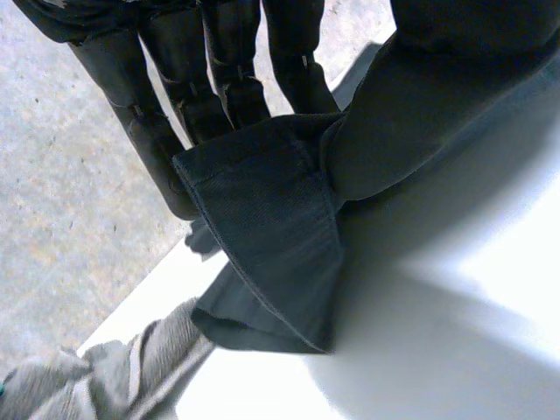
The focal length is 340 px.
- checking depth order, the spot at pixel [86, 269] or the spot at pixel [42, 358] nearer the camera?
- The spot at pixel [42, 358]
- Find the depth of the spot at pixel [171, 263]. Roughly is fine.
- 566 mm
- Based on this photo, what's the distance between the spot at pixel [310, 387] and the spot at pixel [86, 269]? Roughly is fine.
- 531 mm
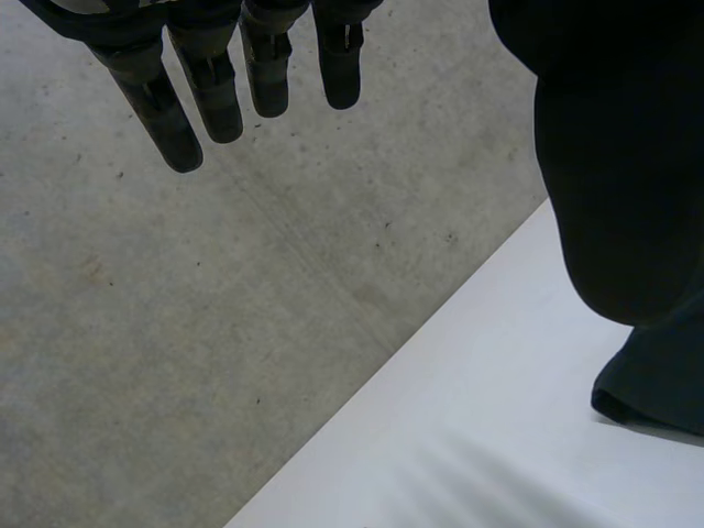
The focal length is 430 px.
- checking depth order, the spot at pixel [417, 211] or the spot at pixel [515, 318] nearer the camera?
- The spot at pixel [515, 318]
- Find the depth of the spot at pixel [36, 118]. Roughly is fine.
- 609 mm
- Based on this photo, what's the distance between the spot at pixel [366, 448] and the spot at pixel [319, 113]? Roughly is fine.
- 520 mm
